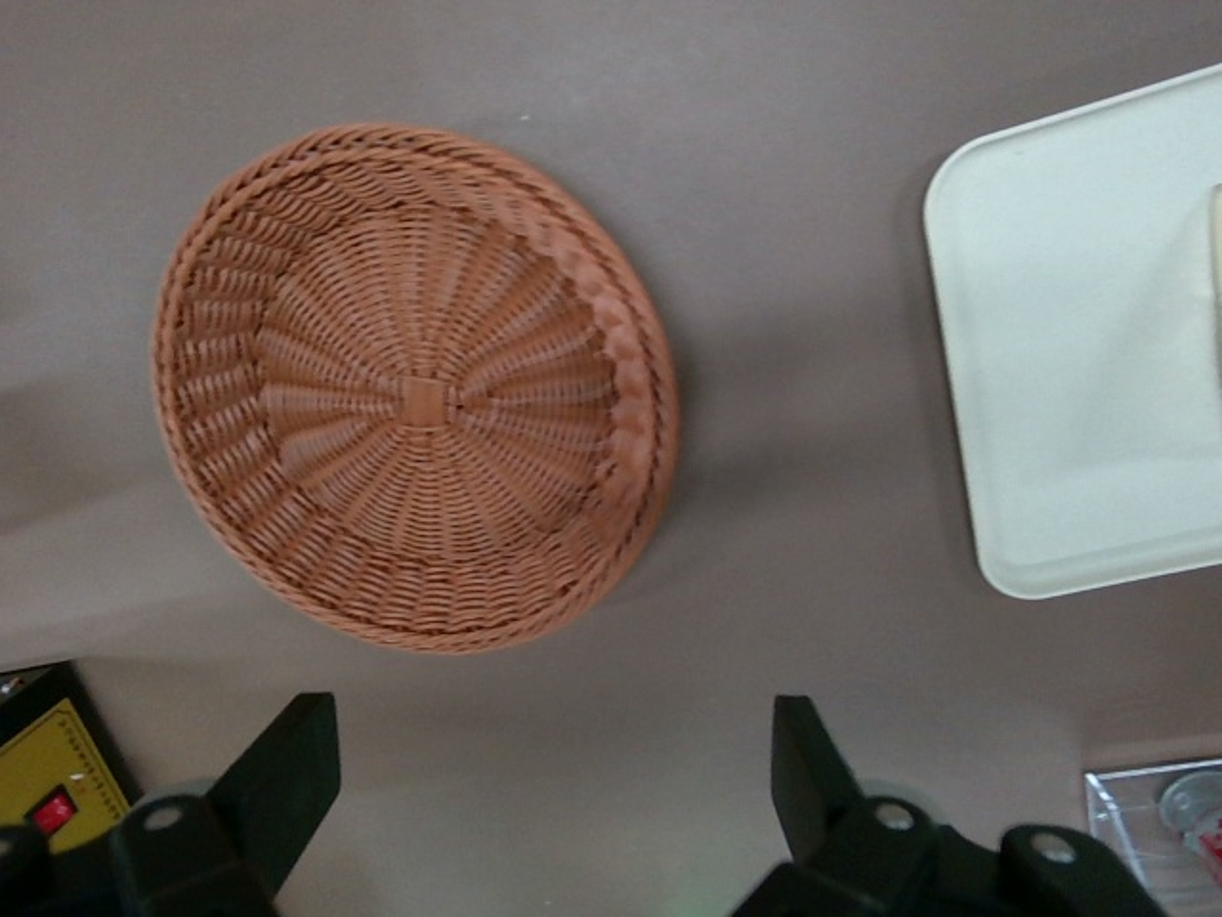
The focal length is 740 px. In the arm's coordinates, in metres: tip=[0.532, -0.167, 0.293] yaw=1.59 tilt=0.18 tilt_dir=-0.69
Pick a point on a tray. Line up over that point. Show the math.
Tray: at (1070, 365)
Spot straight below the gripper: (643, 431)
Offset right in the picture ≈ 0.232 m
Offset up in the picture ≈ 0.029 m
Picture right, in the arm's axes = (cos(yaw), sin(yaw)) = (cos(1.59), sin(1.59)) = (-0.019, 1.000)
Picture up, in the arm's axes = (-sin(yaw), cos(yaw)) = (-1.000, -0.019)
Move = offset right · picture right + offset up · picture up = 0.232 · (-0.019, 1.000) + 0.029 · (-1.000, -0.019) = (-0.033, 0.231) m
New position = tip + move = (0.532, -0.167) + (-0.033, 0.231) = (0.499, 0.064) m
Distance to move = √((-0.033)² + 0.231²) = 0.233 m
Lined up before the move (within 0.02 m)? 0.233 ≥ 0.02, so no
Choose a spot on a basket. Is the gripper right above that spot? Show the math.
Basket: at (417, 388)
Spot straight below the gripper: (643, 431)
Offset right in the picture ≈ -0.137 m
Offset up in the picture ≈ 0.015 m
Picture right, in the arm's axes = (cos(yaw), sin(yaw)) = (cos(1.59), sin(1.59)) = (-0.019, 1.000)
Picture up, in the arm's axes = (-sin(yaw), cos(yaw)) = (-1.000, -0.019)
Move = offset right · picture right + offset up · picture up = -0.137 · (-0.019, 1.000) + 0.015 · (-1.000, -0.019) = (-0.012, -0.137) m
New position = tip + move = (0.532, -0.167) + (-0.012, -0.137) = (0.520, -0.304) m
Distance to move = √((-0.012)² + (-0.137)²) = 0.138 m
Lined up (within 0.02 m)? 0.138 ≥ 0.02, so no
